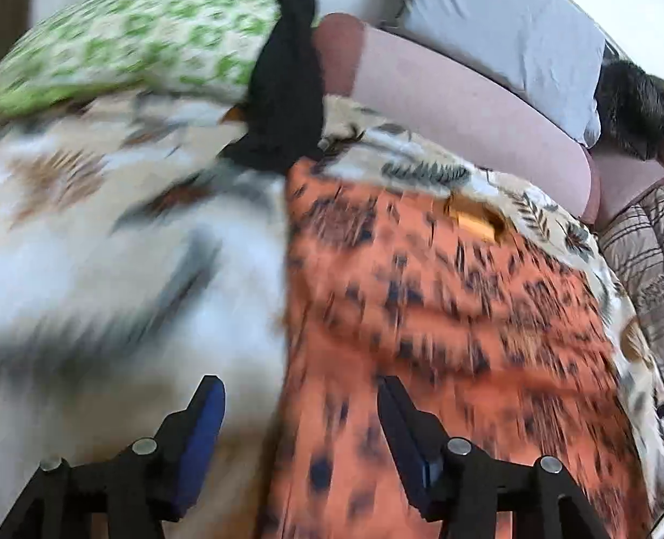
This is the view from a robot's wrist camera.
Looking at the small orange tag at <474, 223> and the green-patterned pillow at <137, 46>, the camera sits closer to the green-patterned pillow.
